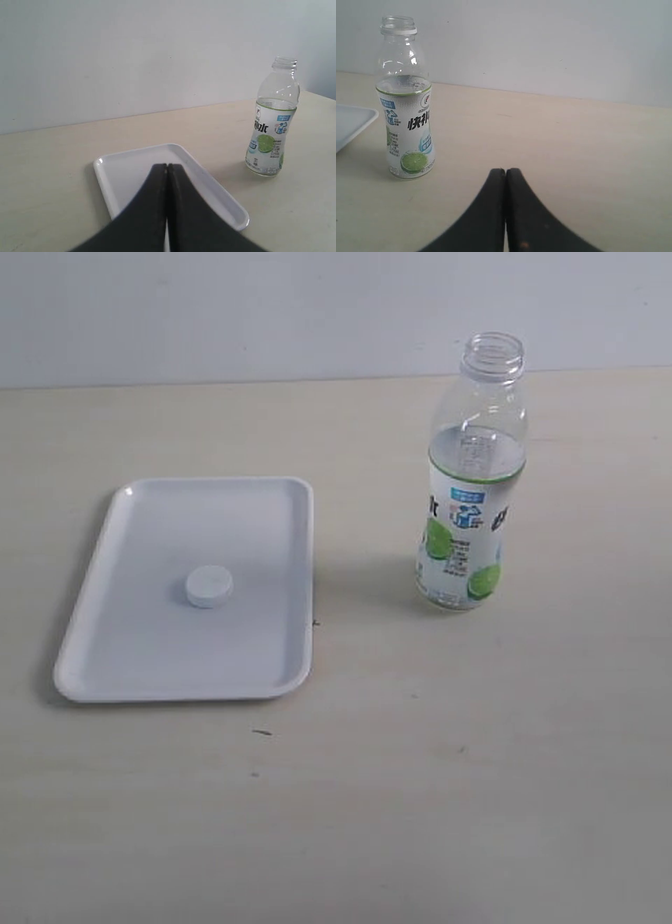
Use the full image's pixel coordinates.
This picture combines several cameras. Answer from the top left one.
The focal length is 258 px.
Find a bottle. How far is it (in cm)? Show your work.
Position in the image: (273, 128)
Opposite edges: (262, 175), (285, 58)
Size in pixels = √((285 - 262)² + (175 - 58)²) = 119 px
Actual size ≈ 22.1 cm
Depth = focal length × actual size / size in pixels = 258 × 22.1 / 119 = 47.9 cm
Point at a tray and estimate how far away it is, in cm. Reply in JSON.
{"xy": [221, 196], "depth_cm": 43.7}
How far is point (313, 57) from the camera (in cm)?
98.7
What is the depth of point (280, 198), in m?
0.448
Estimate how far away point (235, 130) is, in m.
0.689
